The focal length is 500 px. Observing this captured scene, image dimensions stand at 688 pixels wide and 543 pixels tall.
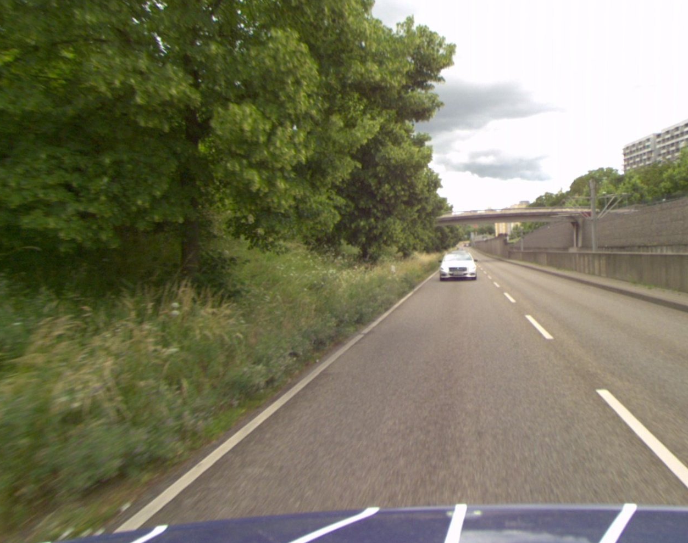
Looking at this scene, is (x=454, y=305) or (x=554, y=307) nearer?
(x=554, y=307)

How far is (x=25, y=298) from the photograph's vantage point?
25.3 feet

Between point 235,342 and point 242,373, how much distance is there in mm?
398

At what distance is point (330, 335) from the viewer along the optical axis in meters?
8.44

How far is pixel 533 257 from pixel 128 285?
37.2 meters

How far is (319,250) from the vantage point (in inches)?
878

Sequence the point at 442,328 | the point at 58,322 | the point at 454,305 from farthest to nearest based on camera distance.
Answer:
1. the point at 454,305
2. the point at 442,328
3. the point at 58,322

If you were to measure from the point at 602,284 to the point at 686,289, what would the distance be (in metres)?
5.65

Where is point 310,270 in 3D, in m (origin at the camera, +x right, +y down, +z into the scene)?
(-0.86, -0.04, 17.35)

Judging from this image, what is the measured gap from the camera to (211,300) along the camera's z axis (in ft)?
28.8

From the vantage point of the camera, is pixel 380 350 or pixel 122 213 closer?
pixel 122 213

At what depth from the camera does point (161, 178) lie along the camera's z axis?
7.44 metres

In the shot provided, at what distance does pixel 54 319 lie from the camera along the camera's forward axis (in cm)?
694

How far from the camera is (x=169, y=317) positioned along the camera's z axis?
7.41 metres

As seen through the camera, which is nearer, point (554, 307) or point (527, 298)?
point (554, 307)

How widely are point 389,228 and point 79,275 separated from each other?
14661 millimetres

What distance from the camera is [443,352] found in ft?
26.5

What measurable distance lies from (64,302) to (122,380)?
12.1 ft

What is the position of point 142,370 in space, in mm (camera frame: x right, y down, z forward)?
(-1621, 842, 4861)

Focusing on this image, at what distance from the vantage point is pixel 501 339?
8836 millimetres

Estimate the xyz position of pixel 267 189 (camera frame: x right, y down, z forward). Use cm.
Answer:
(-84, -104, 664)

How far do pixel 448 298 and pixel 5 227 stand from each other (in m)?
12.1

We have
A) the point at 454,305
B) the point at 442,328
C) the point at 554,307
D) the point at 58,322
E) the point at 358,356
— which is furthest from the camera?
the point at 454,305
